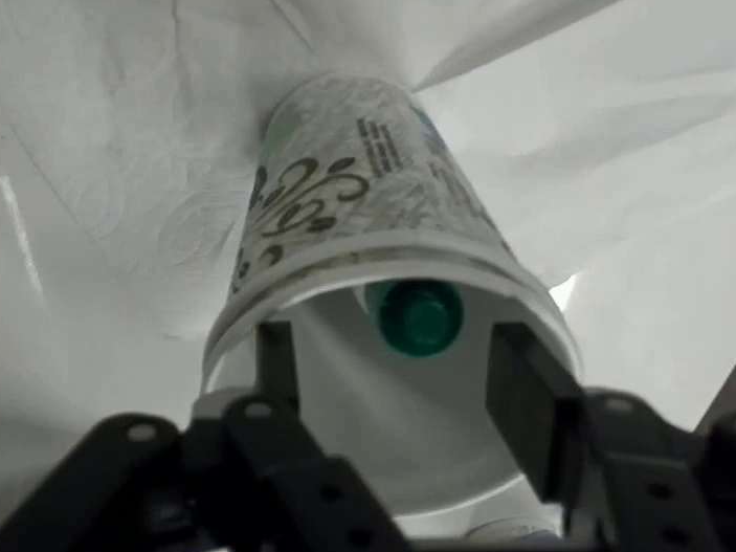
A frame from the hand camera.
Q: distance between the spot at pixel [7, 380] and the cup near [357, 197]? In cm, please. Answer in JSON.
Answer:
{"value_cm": 23.4}
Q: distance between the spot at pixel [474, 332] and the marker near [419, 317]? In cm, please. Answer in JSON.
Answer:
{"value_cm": 4.4}
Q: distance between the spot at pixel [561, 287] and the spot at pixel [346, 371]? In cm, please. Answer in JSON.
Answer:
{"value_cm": 14.6}
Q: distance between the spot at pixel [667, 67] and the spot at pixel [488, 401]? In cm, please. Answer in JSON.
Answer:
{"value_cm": 15.4}
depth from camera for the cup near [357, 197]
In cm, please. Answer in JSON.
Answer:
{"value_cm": 18.1}
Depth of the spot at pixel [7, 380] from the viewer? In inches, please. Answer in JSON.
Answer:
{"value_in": 13.2}
